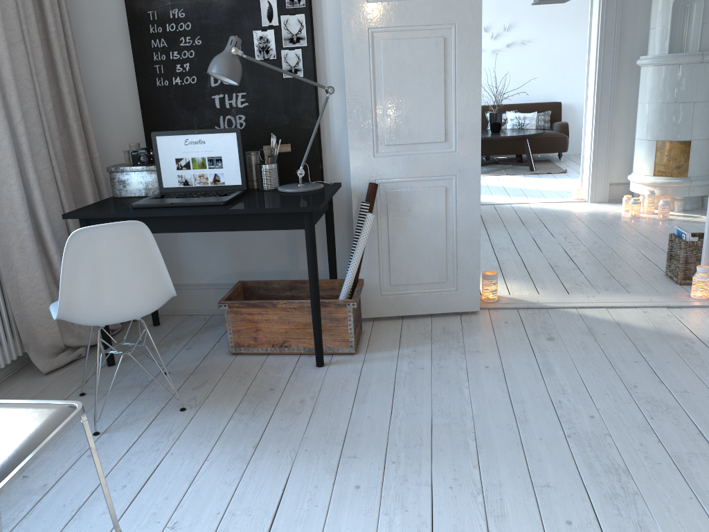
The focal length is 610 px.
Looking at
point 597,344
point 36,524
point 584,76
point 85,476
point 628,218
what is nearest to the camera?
point 36,524

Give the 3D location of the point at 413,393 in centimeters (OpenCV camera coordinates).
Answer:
(25, 48, 255)

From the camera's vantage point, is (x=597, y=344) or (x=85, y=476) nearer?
(x=85, y=476)

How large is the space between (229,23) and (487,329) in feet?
6.65

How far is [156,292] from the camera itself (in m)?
2.36

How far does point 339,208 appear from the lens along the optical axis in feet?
11.0

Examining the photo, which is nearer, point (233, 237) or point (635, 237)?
point (233, 237)

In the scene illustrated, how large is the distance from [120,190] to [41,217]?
41 cm

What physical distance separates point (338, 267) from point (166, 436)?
4.74 feet

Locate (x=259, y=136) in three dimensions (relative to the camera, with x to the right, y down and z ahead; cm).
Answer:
(-50, -74, 323)

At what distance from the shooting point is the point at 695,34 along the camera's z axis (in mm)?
5136

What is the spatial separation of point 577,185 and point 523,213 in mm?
1638

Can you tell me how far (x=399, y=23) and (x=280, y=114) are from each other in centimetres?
75

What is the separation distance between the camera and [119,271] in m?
2.23

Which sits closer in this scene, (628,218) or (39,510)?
(39,510)

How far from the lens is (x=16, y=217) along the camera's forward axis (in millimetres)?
2715

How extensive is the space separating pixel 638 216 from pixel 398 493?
432 centimetres

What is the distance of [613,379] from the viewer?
8.45 feet

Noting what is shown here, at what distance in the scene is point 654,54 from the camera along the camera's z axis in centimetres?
534

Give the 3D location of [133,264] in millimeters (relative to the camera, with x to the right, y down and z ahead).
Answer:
(-810, -45, 2255)

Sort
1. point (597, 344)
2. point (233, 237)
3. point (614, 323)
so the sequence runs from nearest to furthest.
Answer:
point (597, 344)
point (614, 323)
point (233, 237)

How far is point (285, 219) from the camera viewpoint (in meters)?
2.66

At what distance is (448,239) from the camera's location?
324cm
